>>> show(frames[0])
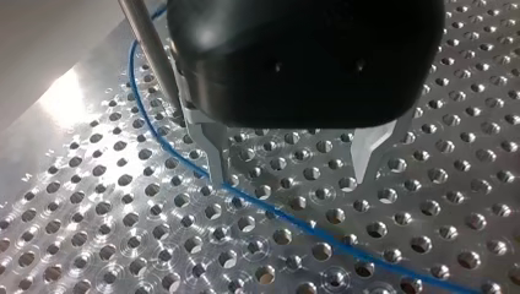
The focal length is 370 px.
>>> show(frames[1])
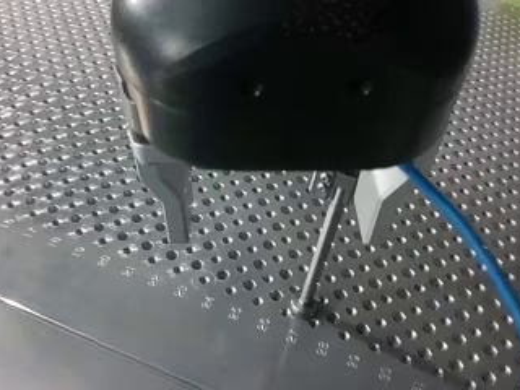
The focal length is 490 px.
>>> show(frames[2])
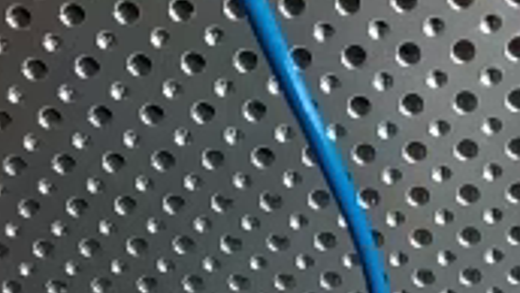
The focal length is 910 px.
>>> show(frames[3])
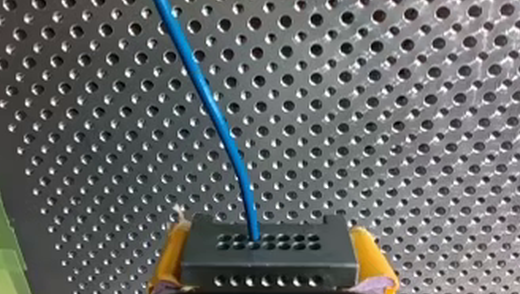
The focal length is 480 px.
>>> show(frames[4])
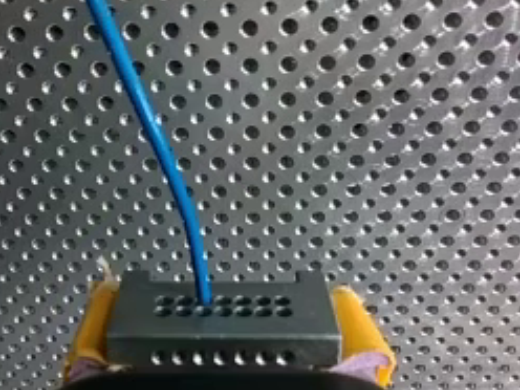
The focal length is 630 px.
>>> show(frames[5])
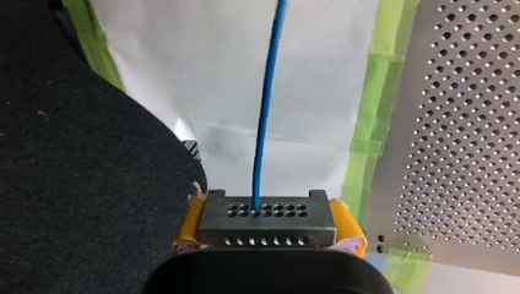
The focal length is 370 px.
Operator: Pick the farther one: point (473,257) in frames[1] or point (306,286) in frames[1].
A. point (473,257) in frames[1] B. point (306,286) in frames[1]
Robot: A
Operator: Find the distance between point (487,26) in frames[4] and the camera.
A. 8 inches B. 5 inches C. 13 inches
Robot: C
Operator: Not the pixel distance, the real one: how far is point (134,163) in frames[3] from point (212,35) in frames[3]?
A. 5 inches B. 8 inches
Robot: A
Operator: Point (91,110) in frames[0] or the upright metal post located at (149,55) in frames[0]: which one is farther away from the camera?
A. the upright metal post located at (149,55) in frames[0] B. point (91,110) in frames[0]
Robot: B
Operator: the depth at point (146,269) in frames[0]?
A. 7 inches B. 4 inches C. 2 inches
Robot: A
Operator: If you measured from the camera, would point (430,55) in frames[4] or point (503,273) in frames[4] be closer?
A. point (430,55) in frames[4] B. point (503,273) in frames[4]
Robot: A
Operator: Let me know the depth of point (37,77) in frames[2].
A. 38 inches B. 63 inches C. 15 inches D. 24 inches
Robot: C
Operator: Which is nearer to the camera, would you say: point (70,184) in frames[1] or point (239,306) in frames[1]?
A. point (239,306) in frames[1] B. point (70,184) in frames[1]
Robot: A
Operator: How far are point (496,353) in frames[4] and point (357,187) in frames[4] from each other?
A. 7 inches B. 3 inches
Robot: A
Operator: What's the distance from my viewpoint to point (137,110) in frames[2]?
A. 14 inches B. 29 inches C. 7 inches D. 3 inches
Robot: A
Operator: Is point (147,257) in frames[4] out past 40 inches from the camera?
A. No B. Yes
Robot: A
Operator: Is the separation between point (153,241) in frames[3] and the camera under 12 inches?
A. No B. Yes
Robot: A
